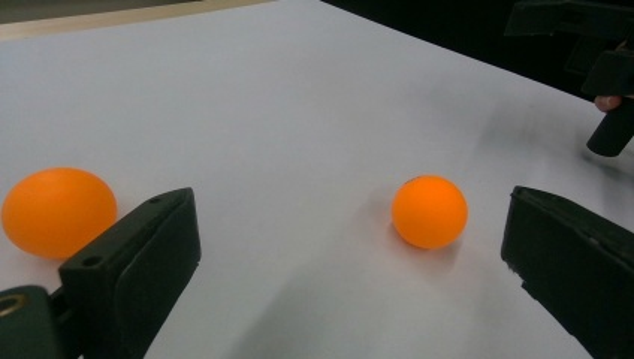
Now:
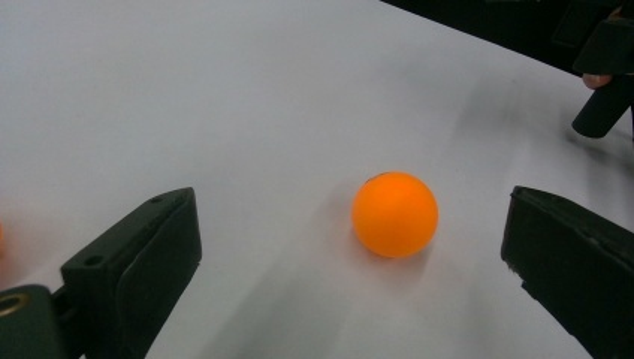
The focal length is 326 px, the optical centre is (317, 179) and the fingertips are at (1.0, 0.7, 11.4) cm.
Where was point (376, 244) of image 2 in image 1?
[413, 237]
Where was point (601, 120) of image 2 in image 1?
[614, 140]
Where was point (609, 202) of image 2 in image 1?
[624, 215]
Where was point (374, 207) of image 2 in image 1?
[412, 204]
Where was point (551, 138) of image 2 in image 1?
[567, 156]
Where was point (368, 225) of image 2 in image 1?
[406, 220]
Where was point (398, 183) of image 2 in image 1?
[432, 184]
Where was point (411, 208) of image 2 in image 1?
[444, 206]
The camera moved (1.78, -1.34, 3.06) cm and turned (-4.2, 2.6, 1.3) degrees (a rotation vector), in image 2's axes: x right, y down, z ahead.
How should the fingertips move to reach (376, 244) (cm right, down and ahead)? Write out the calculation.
Match in image 1: (413, 237)
Lens distortion: small
Without the rotation = (413, 237) rotated by (4.2, -2.6, -1.3) degrees = (397, 210)
Shift in y = 210 - 244 = -34 px
Pixels from centre = 210 - 179 = 31 px
Depth = (focal length * move down - pixels from centre * move ahead) / shift = (326 * (-1.34) - 31 * 3.06) / (-34) = (-436.84 - 94.86) / (-34) = -531.7 / (-34) = 15.6 cm
Right of the camera = (x - centre x) * depth / focal length = (376 - 317) * 15.6 / 326 = 2.8 cm
Down from the camera = (y - centre y) * depth / focal length = (244 - 179) * 15.6 / 326 = 3.1 cm
Offset = (right, down, depth) - fingertips = (2.8, 3.1, 15.6) - (1.0, 0.7, 11.4) = (1.8, 2.4, 4.2) cm
If I closed now, would that point be between the fingertips? no
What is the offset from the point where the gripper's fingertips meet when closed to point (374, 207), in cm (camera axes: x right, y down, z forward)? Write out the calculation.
Match in image 1: (412, 204)
Lens distortion: small
Without the rotation = (412, 204) rotated by (4.2, -2.6, -1.3) degrees = (396, 178)
Shift in y = 178 - 207 = -29 px
Pixels from centre = 178 - 179 = -1 px
Depth = (focal length * move down - pixels from centre * move ahead) / shift = (326 * (-1.34) - (-1) * 3.06) / (-29) = (-436.84 - (-3.06)) / (-29) = -433.78 / (-29) = 15.0 cm
Right of the camera = (x - centre x) * depth / focal length = (374 - 317) * 15.0 / 326 = 2.6 cm
Down from the camera = (y - centre y) * depth / focal length = (207 - 179) * 15.0 / 326 = 1.3 cm
Offset = (right, down, depth) - fingertips = (2.6, 1.3, 15.0) - (1.0, 0.7, 11.4) = (1.6, 0.6, 3.6) cm
If I closed now, would that point be between the fingertips? no
